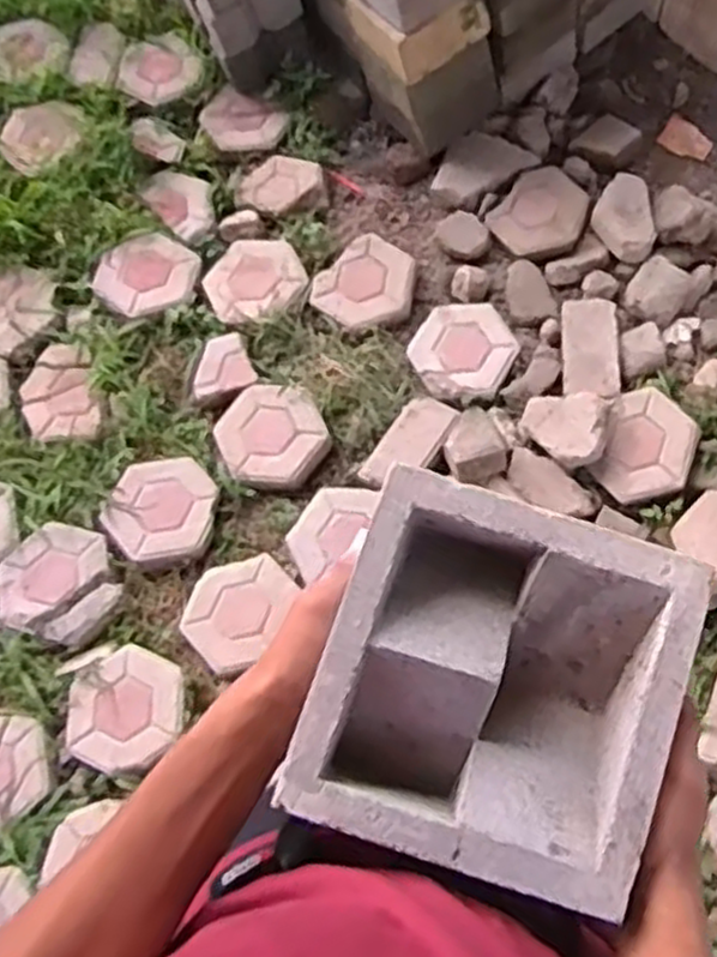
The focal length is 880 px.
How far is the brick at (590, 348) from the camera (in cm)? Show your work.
Endpoints: (597, 298), (600, 396)
Physical span ≈ 19.5 cm
Apparent span = sqrt((600 - 597)^2 + (396 - 298)^2) = 98 px
Depth = focal length * physical span / apparent span = 880 * 19.5 / 98 = 175.1 cm
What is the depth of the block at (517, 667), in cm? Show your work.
Endpoints: (330, 631), (670, 748)
Physical span ≈ 20.8 cm
Apparent span = sqrt((670 - 330)^2 + (748 - 631)^2) = 360 px
Depth = focal length * physical span / apparent span = 880 * 20.8 / 360 = 50.8 cm
